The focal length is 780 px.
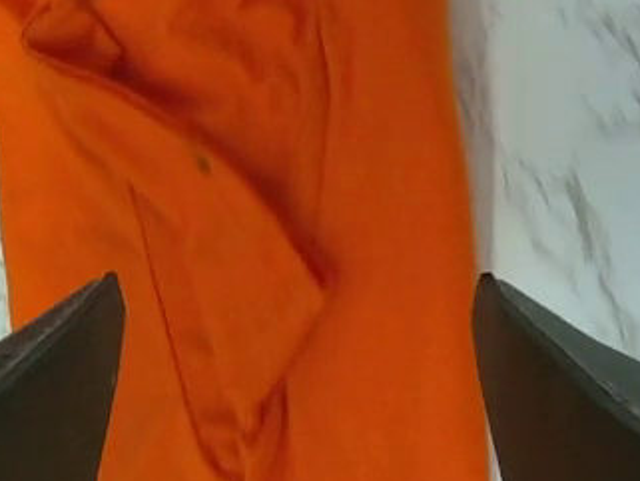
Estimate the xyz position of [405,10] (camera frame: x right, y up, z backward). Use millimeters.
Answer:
(26, 71, -237)

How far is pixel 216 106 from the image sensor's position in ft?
0.894

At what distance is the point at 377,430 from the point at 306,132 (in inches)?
4.05

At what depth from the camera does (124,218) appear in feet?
1.009

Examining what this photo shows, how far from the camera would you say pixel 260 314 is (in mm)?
264

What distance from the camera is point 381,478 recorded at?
26.8 cm

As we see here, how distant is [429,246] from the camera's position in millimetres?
249

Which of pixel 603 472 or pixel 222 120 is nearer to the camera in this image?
pixel 603 472

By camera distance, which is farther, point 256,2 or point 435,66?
point 256,2

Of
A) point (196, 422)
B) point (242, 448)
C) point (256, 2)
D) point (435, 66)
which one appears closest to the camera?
point (435, 66)

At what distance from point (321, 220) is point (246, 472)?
0.096 metres

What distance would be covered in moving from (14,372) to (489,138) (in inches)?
7.33

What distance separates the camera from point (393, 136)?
248 mm

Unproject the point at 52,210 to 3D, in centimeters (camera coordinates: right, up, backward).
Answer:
(-11.2, 1.3, -32.5)

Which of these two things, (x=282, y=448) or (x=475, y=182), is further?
(x=282, y=448)

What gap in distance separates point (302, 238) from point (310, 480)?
0.087 m

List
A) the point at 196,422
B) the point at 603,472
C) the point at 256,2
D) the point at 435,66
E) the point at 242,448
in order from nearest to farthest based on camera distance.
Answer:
the point at 603,472, the point at 435,66, the point at 256,2, the point at 242,448, the point at 196,422

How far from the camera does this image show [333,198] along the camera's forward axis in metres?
0.263

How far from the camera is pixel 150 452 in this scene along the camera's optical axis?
31.8 cm

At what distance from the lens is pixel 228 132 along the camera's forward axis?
27.4 cm

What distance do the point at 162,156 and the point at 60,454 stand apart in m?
0.179

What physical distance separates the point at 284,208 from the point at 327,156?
0.024 metres

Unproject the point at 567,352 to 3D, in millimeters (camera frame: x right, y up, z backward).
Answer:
(33, -15, -107)
